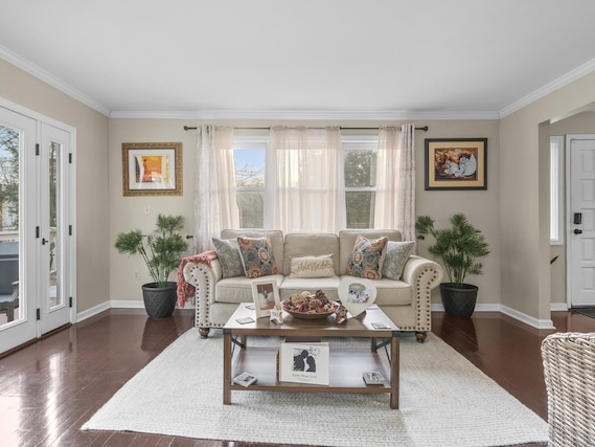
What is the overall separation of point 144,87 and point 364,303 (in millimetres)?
3088

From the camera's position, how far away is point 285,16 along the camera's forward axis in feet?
7.71

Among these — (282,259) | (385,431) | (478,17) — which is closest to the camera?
(385,431)

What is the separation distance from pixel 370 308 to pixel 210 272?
5.11 feet

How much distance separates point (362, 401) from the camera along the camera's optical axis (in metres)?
2.16

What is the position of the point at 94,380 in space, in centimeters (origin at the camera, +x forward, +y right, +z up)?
(247, -143, -110)

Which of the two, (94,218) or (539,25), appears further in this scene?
(94,218)

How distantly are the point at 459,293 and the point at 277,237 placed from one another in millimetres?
2174

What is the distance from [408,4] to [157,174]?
11.3 feet

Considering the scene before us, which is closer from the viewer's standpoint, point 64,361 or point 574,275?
point 64,361

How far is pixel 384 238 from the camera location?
146 inches

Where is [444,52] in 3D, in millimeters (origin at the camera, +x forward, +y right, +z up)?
(2867, 1198, 1385)

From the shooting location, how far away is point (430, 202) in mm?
4489

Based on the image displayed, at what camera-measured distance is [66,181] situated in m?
3.71

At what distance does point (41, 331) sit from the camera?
335 centimetres

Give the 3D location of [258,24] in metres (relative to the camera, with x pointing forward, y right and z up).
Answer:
(2.46, -0.27, 1.39)

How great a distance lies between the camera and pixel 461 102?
4084 millimetres

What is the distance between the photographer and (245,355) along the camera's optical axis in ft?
8.30

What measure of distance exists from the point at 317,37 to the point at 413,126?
218 cm

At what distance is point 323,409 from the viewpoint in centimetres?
207

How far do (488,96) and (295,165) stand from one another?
90.7 inches

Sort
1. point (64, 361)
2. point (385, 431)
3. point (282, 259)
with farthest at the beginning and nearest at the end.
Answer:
point (282, 259) → point (64, 361) → point (385, 431)

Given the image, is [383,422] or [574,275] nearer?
[383,422]
